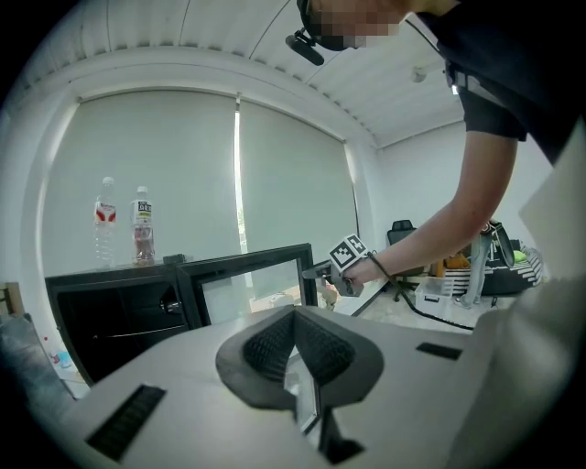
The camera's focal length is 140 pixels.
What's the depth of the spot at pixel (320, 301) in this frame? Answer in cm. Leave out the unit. 120.0
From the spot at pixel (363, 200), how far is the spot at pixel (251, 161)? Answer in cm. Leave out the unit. 169.4
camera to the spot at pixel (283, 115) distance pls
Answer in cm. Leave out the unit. 133.0
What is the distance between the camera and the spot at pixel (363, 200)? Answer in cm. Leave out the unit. 193.5
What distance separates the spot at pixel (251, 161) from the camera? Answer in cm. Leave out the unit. 110.1
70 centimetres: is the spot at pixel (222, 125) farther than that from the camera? Yes.
